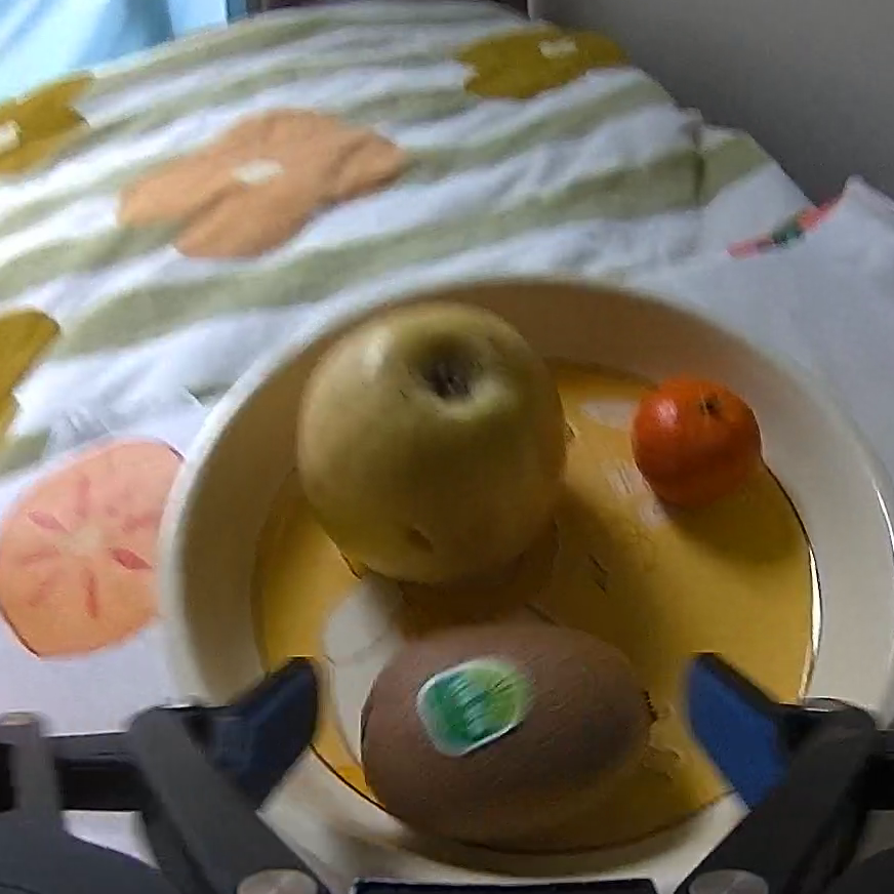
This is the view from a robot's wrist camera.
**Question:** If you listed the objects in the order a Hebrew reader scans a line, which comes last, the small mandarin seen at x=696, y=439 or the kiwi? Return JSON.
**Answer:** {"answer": "the kiwi"}

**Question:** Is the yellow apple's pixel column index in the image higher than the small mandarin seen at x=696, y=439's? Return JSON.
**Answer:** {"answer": "no"}

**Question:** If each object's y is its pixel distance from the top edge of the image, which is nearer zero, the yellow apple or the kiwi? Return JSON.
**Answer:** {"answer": "the yellow apple"}

